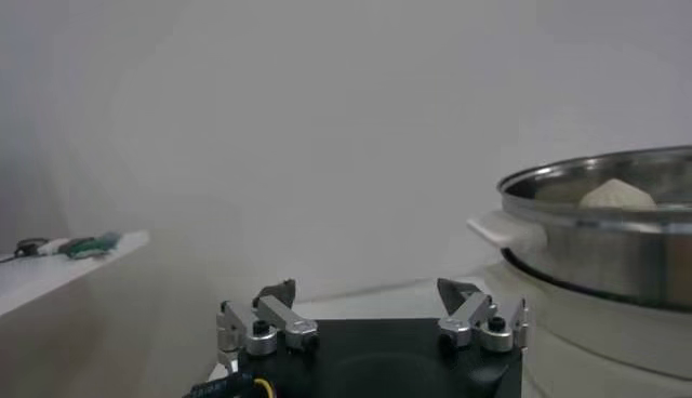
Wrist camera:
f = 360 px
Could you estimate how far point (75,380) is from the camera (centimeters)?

about 74.6 cm

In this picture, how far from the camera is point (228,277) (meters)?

about 0.701 m

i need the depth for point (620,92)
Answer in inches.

about 24.6 in

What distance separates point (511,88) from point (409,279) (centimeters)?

about 40.0 cm

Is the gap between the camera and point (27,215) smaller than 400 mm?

no

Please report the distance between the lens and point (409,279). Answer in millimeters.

about 701 mm

